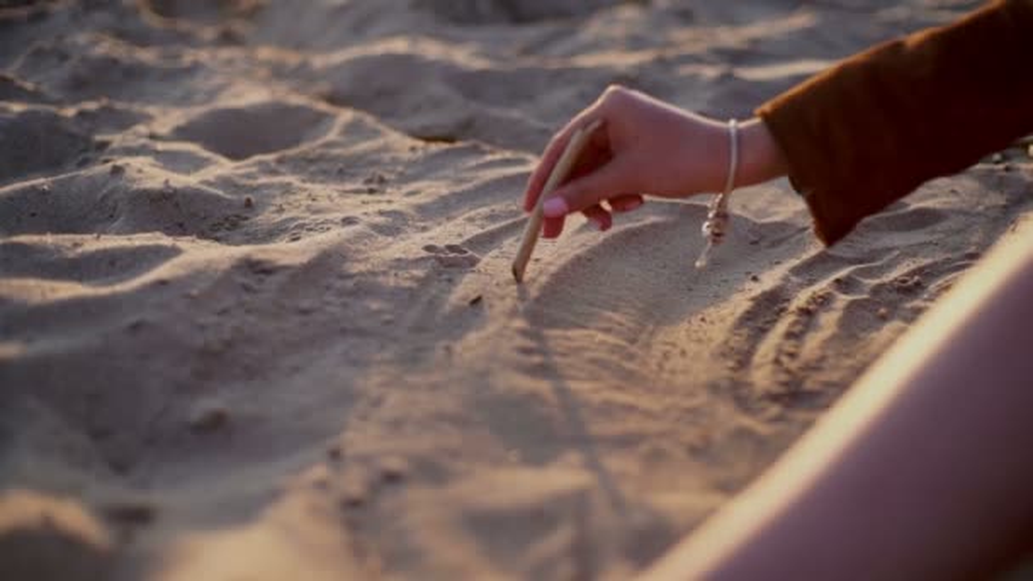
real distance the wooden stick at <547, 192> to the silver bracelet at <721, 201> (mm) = 117
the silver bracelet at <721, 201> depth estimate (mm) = 658
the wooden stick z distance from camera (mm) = 646
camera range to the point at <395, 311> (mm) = 665
